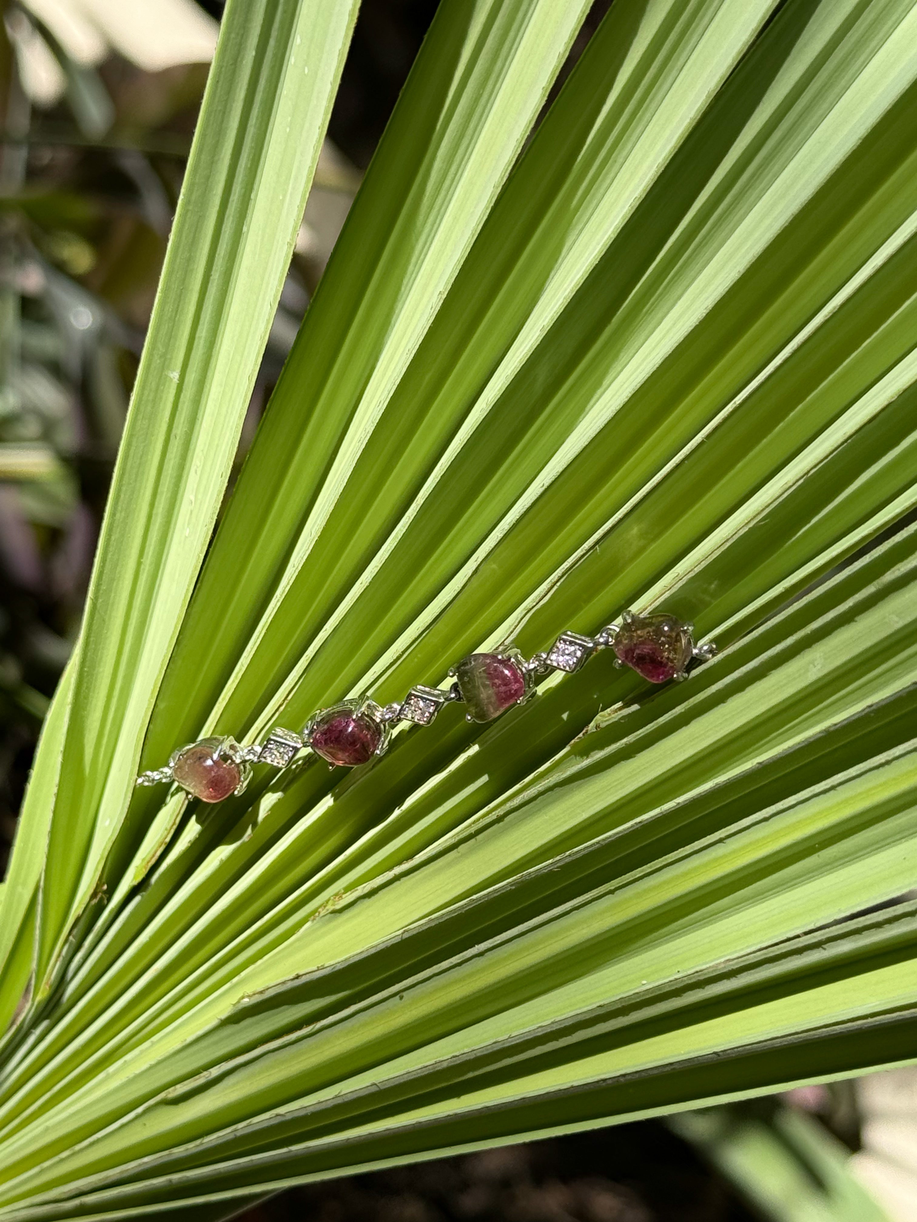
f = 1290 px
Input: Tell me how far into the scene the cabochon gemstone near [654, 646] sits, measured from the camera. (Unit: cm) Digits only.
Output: 16
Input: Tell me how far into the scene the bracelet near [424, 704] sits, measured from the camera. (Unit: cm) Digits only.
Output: 18
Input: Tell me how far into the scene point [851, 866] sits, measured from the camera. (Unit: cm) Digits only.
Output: 15
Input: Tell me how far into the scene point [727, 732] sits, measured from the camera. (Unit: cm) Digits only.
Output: 16
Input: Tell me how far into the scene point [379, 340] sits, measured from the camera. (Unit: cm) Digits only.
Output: 17
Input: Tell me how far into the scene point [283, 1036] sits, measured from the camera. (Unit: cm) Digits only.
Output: 17
